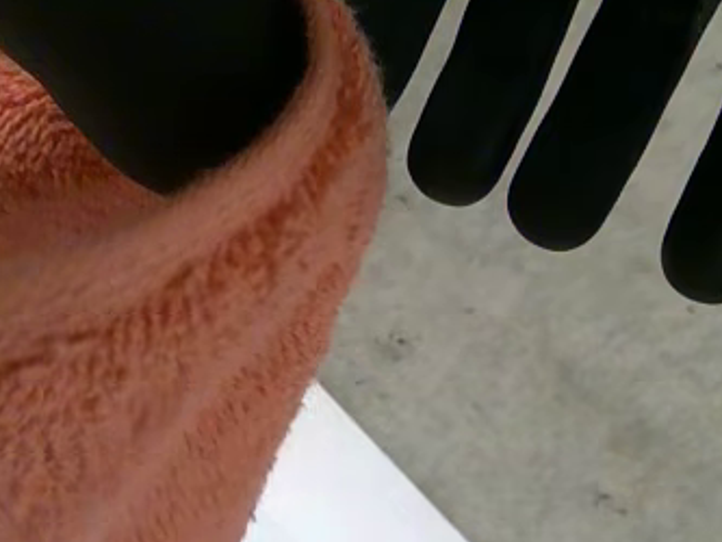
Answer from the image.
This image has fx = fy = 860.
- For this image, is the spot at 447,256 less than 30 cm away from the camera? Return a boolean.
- False
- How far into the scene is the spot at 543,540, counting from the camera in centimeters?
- Roughly 67.0 cm.
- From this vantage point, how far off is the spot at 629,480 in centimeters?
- Roughly 63.9 cm.
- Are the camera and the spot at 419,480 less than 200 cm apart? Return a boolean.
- True
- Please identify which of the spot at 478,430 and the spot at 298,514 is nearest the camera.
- The spot at 298,514.
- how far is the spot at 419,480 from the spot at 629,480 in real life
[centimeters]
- Roughly 17.1 cm.
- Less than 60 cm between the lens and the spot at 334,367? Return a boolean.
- False
